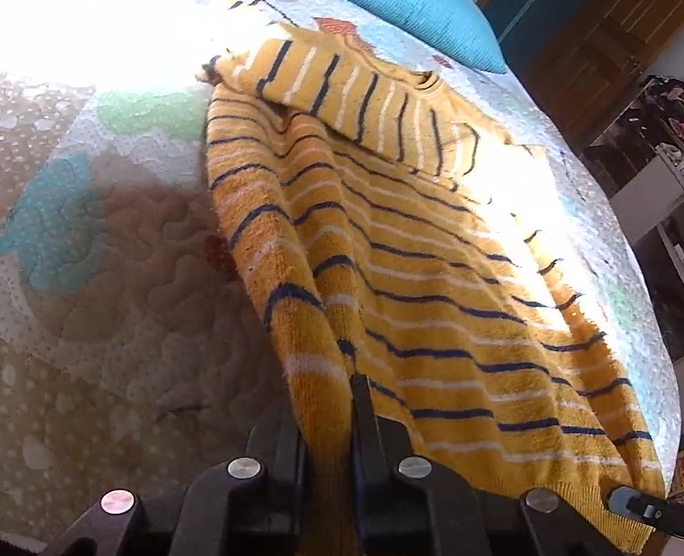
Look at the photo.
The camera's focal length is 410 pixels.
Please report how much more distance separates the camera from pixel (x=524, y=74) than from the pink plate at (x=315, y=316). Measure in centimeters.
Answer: There isn't a pink plate in this view.
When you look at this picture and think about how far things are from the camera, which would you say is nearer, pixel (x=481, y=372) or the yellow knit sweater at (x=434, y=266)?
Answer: Pixel (x=481, y=372).
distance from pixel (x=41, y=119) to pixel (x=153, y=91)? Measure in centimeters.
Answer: 9.6cm.
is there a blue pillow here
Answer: Yes.
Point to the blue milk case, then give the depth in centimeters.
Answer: I can't see the blue milk case here.
